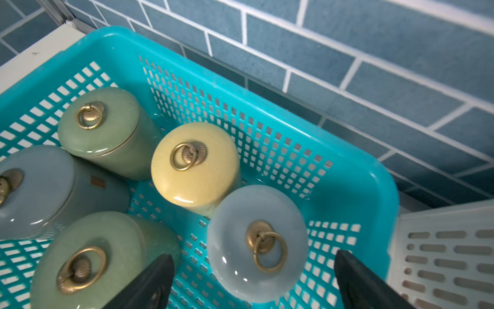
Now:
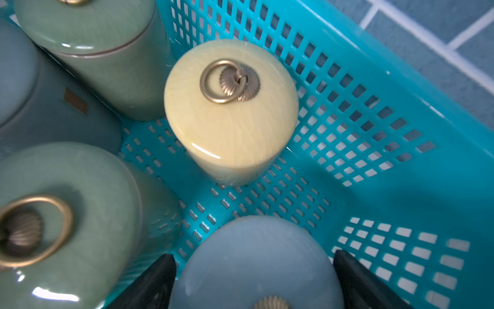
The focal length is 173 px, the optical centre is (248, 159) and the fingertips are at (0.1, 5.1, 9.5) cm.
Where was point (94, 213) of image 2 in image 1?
[117, 252]
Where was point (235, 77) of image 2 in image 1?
[189, 152]
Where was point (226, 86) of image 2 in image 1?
[186, 158]
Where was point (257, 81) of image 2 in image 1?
[205, 150]
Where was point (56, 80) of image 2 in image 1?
[85, 173]
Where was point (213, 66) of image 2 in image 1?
[176, 148]
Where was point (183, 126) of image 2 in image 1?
[164, 188]
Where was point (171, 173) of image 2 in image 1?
[169, 215]
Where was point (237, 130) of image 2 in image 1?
[196, 184]
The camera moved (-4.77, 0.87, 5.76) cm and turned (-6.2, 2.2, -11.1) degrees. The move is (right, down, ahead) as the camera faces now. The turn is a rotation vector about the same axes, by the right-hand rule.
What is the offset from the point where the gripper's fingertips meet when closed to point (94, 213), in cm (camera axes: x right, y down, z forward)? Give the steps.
Match in image 1: (117, 252)
Lens distortion: small
Without the rotation = (117, 252) rotated by (6.2, -2.2, 11.1) degrees = (99, 205)
Parallax in y = 205 − 213 = -8 px, too small to triangulate
Estimated depth ≈ 7.8 cm
Right of the camera = (x − centre x) × depth ÷ focal length = (94 − 248) × 7.8 ÷ 173 = -6.9 cm
Down from the camera = (y − centre y) × depth ÷ focal length = (213 − 159) × 7.8 ÷ 173 = 2.4 cm
From the fingertips = (right, down, depth) − fingertips = (-6.9, 2.4, 7.8) − (0.1, 5.1, 9.5) = (-7.0, -2.7, -1.7) cm
If I closed now, would that point be between the fingertips? no
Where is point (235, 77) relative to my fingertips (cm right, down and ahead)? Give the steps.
Match in image 1: (189, 152)
Lens distortion: small
Without the rotation = (189, 152) rotated by (6.2, -2.2, 11.1) degrees = (185, 121)
Parallax in x = 185 − 235 = -50 px
Pixels from centre = 185 − 248 = -63 px
Depth = (focal length × move right − pixels from centre × move ahead) ÷ parallax = (173 × (-4.77) − (-63) × 5.76) ÷ (-50) = (-825.21 − (-362.88)) ÷ (-50) = -462.33 ÷ (-50) = 9.2 cm
Right of the camera ≈ -0.7 cm
Down from the camera ≈ -4.1 cm
From the fingertips = (right, down, depth) − fingertips = (-0.7, -4.1, 9.2) − (0.1, 5.1, 9.5) = (-0.8, -9.2, -0.3) cm
If I closed now, would that point be between the fingertips? no
